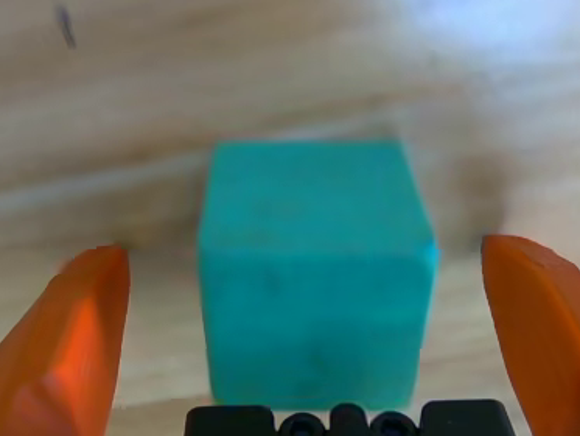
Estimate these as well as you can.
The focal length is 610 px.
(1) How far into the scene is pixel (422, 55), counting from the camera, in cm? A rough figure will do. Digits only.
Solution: 12
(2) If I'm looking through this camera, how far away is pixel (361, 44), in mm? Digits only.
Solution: 122
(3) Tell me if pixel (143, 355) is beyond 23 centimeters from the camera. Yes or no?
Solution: no
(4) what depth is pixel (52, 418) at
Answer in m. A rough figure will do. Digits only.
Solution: 0.10
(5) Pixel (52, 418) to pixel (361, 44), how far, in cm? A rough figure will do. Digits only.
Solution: 9
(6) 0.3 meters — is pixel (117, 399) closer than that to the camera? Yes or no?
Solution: yes
